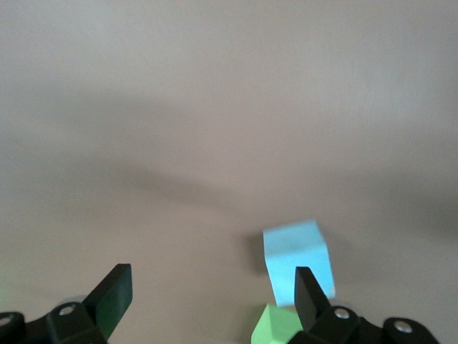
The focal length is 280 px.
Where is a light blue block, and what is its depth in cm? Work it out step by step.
Location: (293, 245)
Edge pixels: (267, 269), (328, 257)
Apparent size = sqrt((328 - 267)^2 + (269 - 257)^2) = 62 px
True size: about 6.1 cm
Distance = focal length * true size / apparent size = 280 * 6.1 / 62 = 27.5 cm
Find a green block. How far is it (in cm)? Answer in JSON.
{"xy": [279, 324], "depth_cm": 32.0}
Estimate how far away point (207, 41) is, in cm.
27.8
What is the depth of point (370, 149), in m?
0.296
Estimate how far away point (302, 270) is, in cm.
14.3
